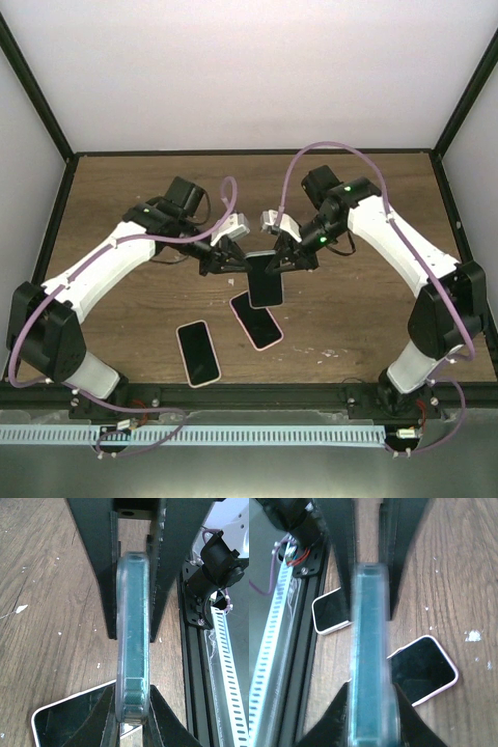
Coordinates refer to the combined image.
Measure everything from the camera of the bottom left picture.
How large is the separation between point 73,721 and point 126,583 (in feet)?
0.763

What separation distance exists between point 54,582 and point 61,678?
0.552 ft

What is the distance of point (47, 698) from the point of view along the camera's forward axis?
0.883 feet

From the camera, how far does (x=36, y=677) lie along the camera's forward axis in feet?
0.908

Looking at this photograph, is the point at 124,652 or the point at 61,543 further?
the point at 61,543

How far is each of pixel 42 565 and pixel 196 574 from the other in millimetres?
310

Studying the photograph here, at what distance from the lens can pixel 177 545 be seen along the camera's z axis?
0.086 metres

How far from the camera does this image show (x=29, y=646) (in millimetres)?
293

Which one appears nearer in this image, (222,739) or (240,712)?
(222,739)

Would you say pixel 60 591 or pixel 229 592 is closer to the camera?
pixel 60 591

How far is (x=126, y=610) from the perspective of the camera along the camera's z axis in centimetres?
7.8

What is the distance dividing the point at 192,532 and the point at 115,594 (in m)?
0.043

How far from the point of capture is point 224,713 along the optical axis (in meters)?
0.355

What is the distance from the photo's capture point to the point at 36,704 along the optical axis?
0.858 ft

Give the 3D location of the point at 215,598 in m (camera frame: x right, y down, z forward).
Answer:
(0.209, -0.056, 0.463)

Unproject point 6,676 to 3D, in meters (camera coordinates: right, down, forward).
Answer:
(-0.153, 0.070, 0.264)

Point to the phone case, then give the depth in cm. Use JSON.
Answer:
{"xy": [133, 643], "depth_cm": 7.0}

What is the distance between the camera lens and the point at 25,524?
15.64 inches
